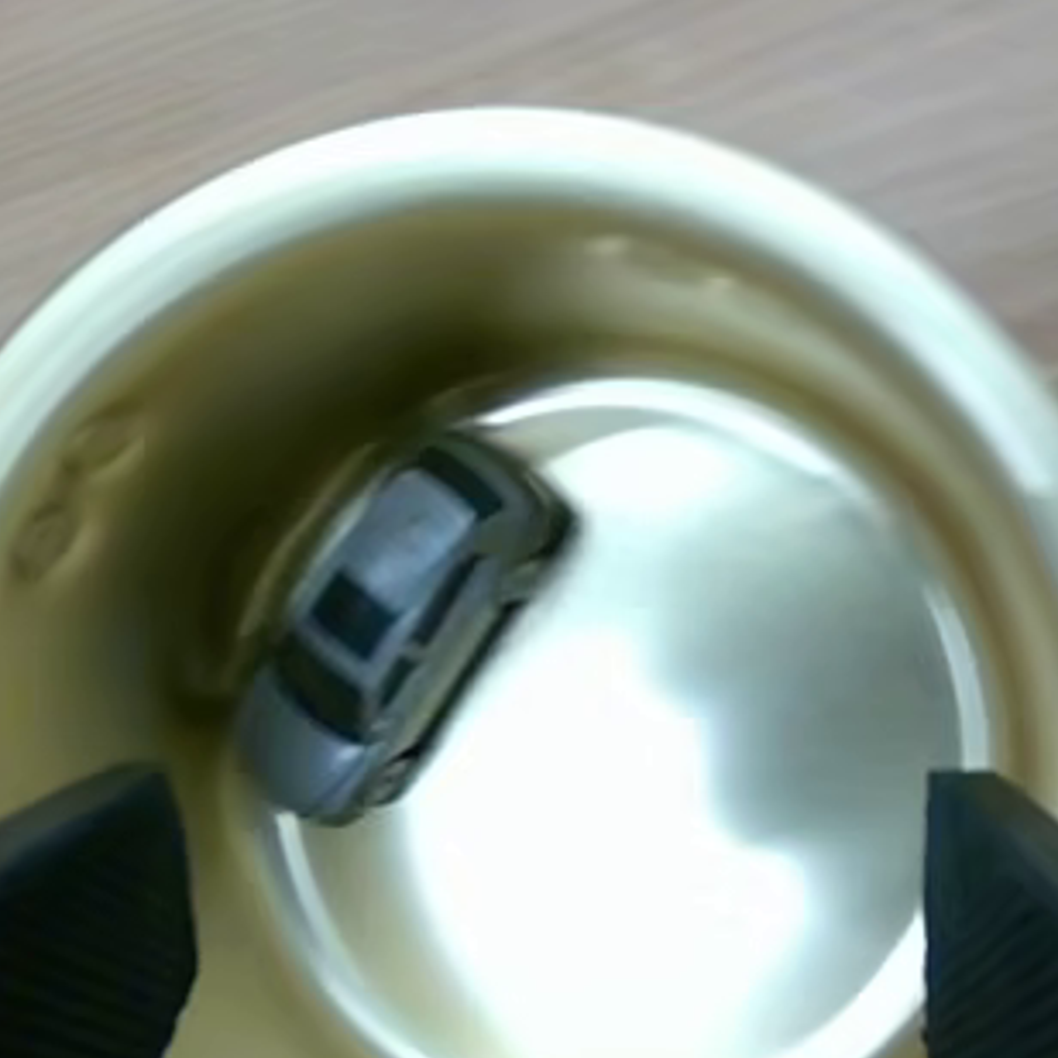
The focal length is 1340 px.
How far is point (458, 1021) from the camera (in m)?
0.216
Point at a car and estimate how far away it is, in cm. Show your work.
Pixel: (400, 613)
Edge pixels: (268, 801), (504, 450)
Size in the image = √((504 - 268)² + (801 - 450)²) = 423 px
Actual size ≈ 6.8 cm
Distance = focal length × actual size / size in the image = 1340 × 6.8 / 423 = 21.5 cm
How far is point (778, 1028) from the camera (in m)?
0.205
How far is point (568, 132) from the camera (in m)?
0.155
